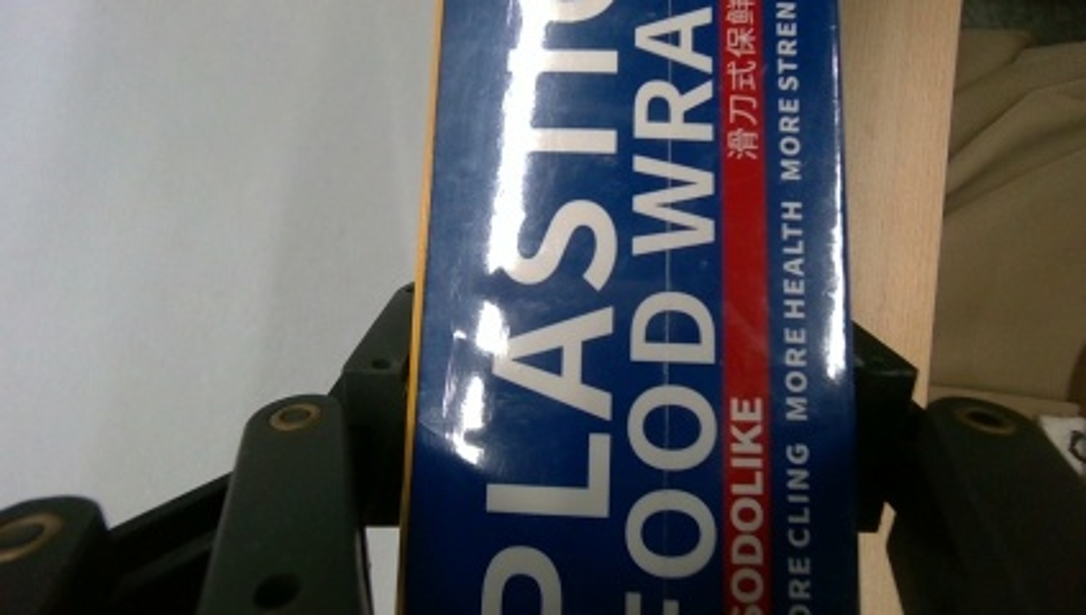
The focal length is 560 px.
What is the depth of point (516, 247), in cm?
7.3
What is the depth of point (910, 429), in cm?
7.3
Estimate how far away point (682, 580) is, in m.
0.06
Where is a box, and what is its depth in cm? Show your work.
Location: (628, 295)
Endpoints: (416, 307), (846, 307)
Span in the image = 846 - 416 = 430 px
True span ≈ 5.4 cm
Depth = focal length × true span / span in the image = 560 × 5.4 / 430 = 7.0 cm
